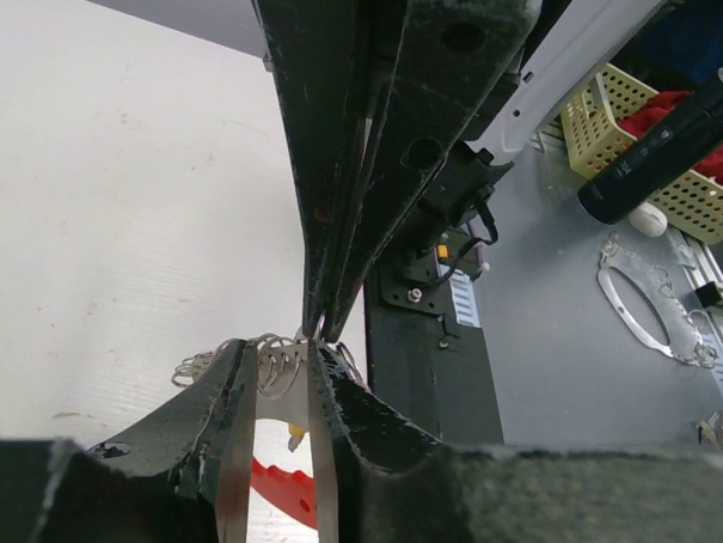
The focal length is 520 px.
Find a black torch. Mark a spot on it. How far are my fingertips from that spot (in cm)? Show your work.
Where the fingertips would meet: pixel (281, 352), depth ≈ 14.9 cm
Black torch: pixel (710, 116), depth ≈ 59.2 cm
Ahead = object depth - fingertip depth = 59.2 - 14.9 = 44.3 cm
Right of the fingertips ≈ 49.2 cm
Down from the fingertips ≈ -21.6 cm
Total distance = √(ahead² + right² + down²) = √(44.3² + 49.2² + (-21.6)²) = 69.6 cm
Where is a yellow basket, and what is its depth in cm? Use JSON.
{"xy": [706, 211], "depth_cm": 75.5}
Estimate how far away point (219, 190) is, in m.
0.518
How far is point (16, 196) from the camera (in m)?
0.439
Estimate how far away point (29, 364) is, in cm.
37.0
